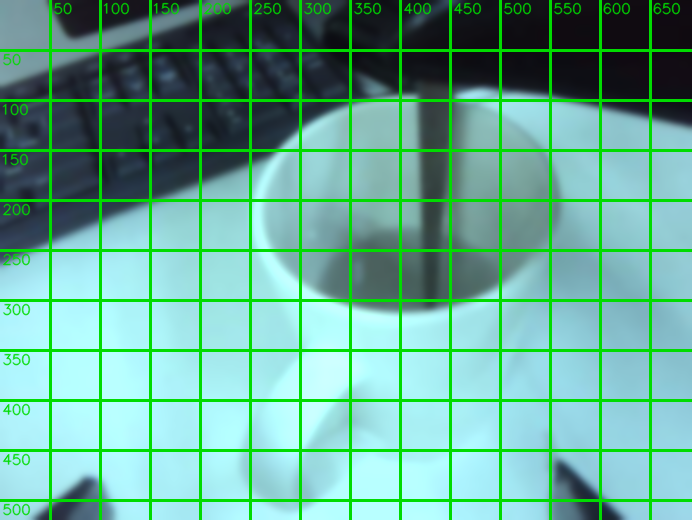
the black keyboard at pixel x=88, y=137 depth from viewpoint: 34.3 cm
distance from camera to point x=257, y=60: 37.3 cm
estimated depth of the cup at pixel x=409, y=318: 13.7 cm
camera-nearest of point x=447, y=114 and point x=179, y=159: point x=447, y=114
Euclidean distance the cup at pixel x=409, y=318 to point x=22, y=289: 25.2 cm
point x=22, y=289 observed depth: 31.2 cm
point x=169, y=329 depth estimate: 28.9 cm
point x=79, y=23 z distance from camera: 30.0 cm
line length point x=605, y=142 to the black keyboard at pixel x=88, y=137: 29.8 cm
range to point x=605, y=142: 33.4 cm
